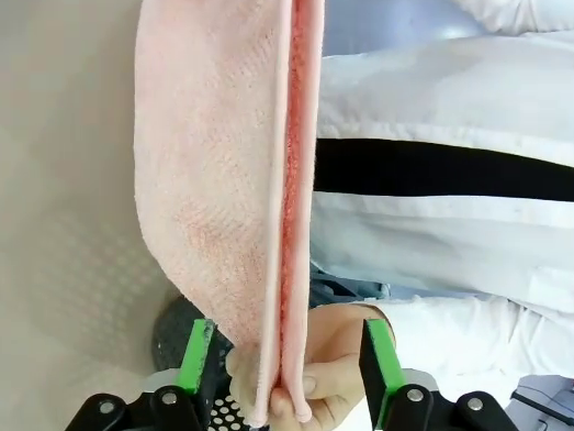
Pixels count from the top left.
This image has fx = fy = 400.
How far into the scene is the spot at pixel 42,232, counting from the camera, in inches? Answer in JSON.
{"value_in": 18.6}

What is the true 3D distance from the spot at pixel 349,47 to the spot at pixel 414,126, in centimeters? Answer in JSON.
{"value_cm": 146.4}

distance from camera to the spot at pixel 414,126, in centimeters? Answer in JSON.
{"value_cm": 51.6}

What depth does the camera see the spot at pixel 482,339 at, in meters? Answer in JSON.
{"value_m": 0.449}

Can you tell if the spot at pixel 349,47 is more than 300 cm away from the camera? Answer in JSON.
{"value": false}

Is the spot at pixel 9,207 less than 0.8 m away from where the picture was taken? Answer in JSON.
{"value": true}

